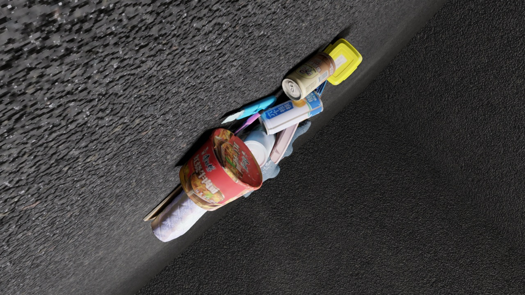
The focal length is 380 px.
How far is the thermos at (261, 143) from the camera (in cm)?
87.9
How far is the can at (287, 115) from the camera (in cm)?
82.1
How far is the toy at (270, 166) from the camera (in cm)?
128.6
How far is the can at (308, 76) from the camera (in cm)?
80.4
